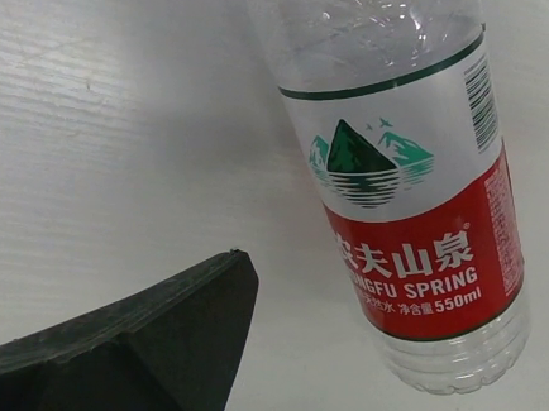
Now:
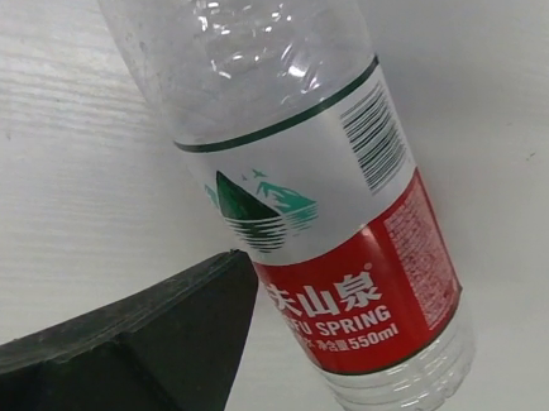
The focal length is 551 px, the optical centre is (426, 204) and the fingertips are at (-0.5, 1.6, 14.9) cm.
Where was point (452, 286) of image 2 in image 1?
[520, 256]
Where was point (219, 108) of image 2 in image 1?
[349, 55]
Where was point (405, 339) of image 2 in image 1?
[484, 303]
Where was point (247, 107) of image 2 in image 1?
[374, 58]
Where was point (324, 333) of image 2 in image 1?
[411, 295]
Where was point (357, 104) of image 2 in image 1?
[474, 65]
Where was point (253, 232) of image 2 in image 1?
[362, 186]
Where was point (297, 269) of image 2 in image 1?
[399, 226]
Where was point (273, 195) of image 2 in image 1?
[394, 146]
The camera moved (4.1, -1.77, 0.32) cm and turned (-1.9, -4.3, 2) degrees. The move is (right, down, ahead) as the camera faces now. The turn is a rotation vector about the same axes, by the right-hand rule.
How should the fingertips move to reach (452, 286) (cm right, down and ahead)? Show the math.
In image 1: (520, 256)
Lens distortion: small
With the camera's turn undone = (520, 256) rotated by (1.9, 4.3, -2) degrees = (564, 234)
Shift in x = 564 − 452 = 112 px
Pixels from centre = 564 − 426 = 138 px
Depth = (focal length × move right − pixels from centre × move ahead) / shift = (551 × 4.1 − 138 × 0.32) / 112 = (2259.1 − 44.16) / 112 = 2214.94 / 112 = 19.8 cm
Right of the camera = (x − centre x) × depth / focal length = (452 − 426) × 19.8 / 551 = 0.9 cm
Down from the camera = (y − centre y) × depth / focal length = (286 − 204) × 19.8 / 551 = 2.9 cm
From the fingertips = (right, down, depth) − fingertips = (0.9, 2.9, 19.8) − (-0.5, 1.6, 14.9) = (1.4, 1.3, 4.9) cm
Between the fingers? no
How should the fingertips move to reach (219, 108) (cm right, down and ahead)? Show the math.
In image 1: (349, 55)
Lens distortion: small
With the camera's turn undone = (349, 55) rotated by (1.9, 4.3, -2) degrees = (385, 39)
Shift in x = 385 − 219 = 166 px
Pixels from centre = 385 − 426 = -41 px
Depth = (focal length × move right − pixels from centre × move ahead) / shift = (551 × 4.1 − (-41) × 0.32) / 166 = (2259.1 − (-13.12)) / 166 = 2272.22 / 166 = 13.7 cm
Right of the camera = (x − centre x) × depth / focal length = (219 − 426) × 13.7 / 551 = -5.1 cm
Down from the camera = (y − centre y) × depth / focal length = (108 − 204) × 13.7 / 551 = -2.4 cm
From the fingertips = (right, down, depth) − fingertips = (-5.1, -2.4, 13.7) − (-0.5, 1.6, 14.9) = (-4.6, -4.0, -1.2) cm
Between the fingers? no
